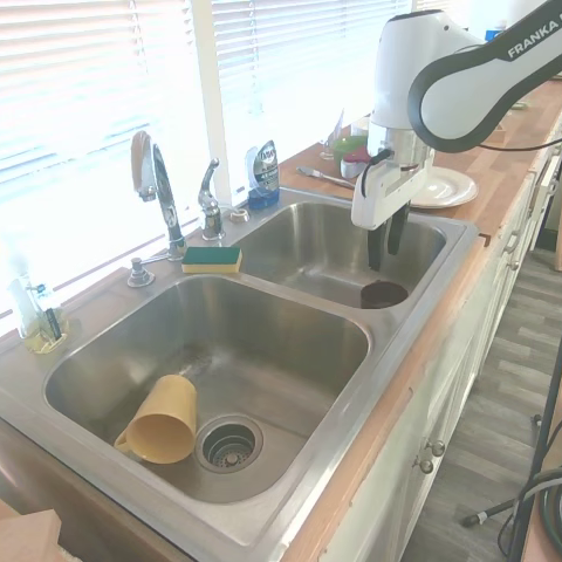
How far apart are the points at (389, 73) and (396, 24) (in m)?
0.054
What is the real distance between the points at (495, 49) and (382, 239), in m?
0.299
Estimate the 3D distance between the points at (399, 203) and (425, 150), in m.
0.086
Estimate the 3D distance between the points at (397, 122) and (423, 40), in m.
0.097
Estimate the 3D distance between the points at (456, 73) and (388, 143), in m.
0.156
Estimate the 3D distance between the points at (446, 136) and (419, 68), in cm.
12.1
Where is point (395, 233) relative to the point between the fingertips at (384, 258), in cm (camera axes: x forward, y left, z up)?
0.6, -1.9, 4.1
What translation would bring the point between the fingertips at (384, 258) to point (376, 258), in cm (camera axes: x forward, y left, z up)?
-4.5, 2.1, -0.2
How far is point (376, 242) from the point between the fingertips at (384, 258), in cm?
7.1
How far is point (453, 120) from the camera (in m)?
0.486
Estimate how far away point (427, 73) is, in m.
0.494
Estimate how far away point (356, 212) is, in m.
0.632
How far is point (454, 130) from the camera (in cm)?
49.2
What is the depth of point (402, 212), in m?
0.742
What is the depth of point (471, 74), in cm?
46.6
